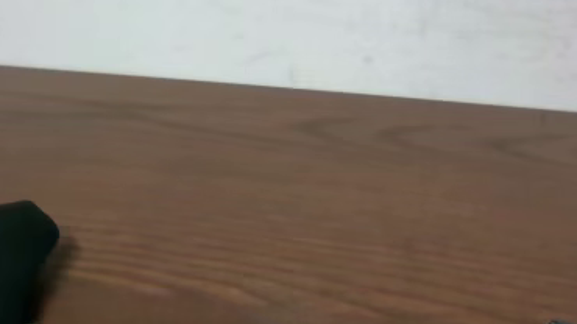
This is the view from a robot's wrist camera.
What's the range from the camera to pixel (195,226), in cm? Estimated at 38.6 centimetres.
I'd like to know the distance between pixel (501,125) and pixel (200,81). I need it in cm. My estimate is 35.3 centimetres.
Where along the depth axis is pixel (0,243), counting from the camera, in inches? Somewhere near 11.7 inches.
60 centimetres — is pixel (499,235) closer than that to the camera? Yes
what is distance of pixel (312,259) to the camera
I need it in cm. 35.9 centimetres.
